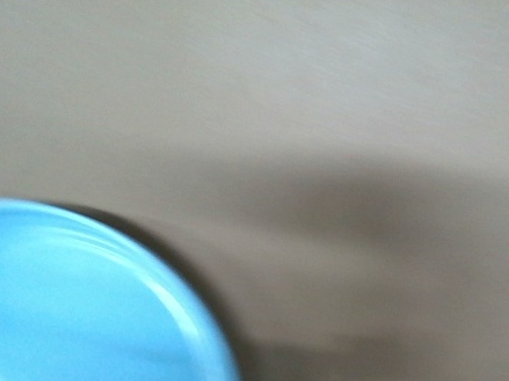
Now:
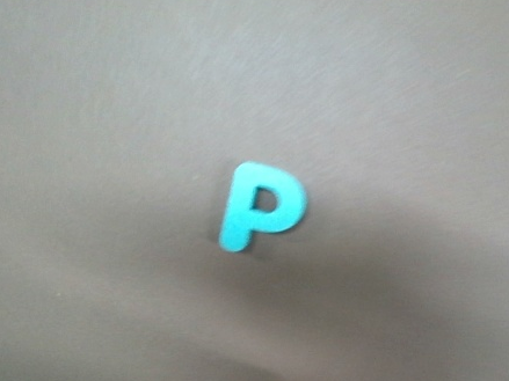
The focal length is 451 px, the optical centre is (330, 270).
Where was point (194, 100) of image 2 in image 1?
out of view
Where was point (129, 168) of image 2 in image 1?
out of view
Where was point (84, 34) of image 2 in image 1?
out of view
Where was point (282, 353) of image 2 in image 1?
out of view
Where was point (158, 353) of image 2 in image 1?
out of view
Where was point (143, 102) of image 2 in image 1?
out of view
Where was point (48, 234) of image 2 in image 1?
[495, 334]
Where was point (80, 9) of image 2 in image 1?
out of view
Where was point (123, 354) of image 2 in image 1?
out of view
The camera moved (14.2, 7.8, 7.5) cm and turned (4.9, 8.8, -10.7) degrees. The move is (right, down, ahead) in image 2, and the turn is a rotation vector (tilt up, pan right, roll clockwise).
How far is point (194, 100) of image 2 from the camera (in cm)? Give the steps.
Same point in image 1: out of view, so can't triangulate
Estimated depth ≈ 15.3 cm
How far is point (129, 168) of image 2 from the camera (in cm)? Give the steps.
Same point in image 1: out of view, so can't triangulate
Estimated depth ≈ 15.7 cm
